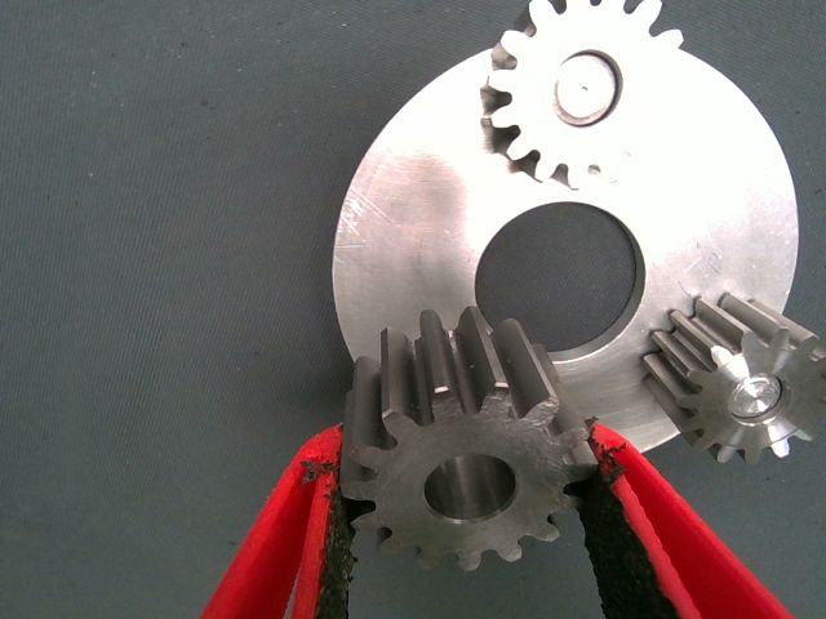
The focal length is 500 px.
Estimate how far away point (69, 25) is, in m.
0.134
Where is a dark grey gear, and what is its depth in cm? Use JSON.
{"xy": [467, 445], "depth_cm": 7.7}
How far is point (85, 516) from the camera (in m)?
0.199
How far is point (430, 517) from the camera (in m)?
0.083
